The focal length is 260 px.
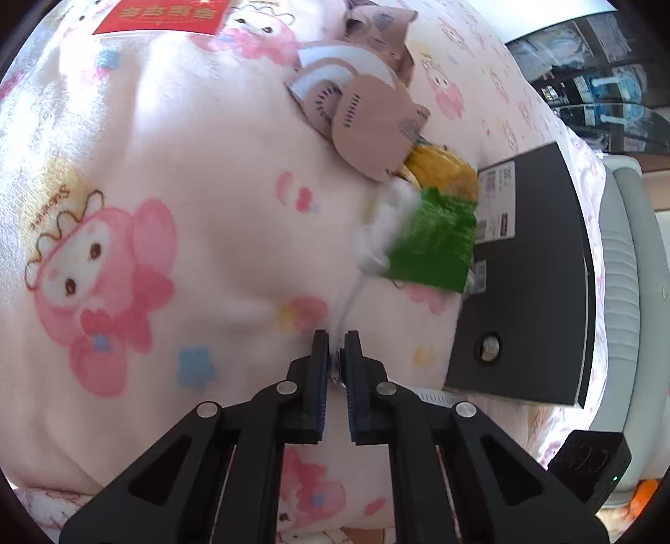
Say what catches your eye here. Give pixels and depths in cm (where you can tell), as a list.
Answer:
- red envelope (163, 16)
- yellow packet (440, 167): 13.7 cm
- green snack packet (435, 245): 14.7 cm
- grey ribbed appliance (624, 272)
- box (535, 272): 14.7 cm
- buckle strap (377, 234): 13.6 cm

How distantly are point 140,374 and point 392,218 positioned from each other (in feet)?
0.459

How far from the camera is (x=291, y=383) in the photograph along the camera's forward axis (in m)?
0.079

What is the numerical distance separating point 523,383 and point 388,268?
12.0cm

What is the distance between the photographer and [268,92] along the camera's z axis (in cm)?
11.0

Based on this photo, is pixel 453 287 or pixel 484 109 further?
pixel 484 109

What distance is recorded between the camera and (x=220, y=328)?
0.096 m

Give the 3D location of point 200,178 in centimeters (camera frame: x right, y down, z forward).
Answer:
(-5.6, -4.0, 9.4)

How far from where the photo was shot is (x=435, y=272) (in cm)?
16.0

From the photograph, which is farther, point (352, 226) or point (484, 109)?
point (484, 109)

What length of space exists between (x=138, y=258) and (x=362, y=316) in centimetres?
11.4

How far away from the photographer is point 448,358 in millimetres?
183

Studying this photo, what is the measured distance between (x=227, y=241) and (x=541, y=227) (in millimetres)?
219

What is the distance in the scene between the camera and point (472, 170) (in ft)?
0.448

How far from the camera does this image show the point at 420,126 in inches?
5.66

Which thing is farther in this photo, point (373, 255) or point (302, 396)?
point (373, 255)

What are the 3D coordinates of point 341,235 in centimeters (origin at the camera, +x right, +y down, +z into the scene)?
(0.4, -2.0, 13.4)

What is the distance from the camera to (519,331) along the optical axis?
0.142m
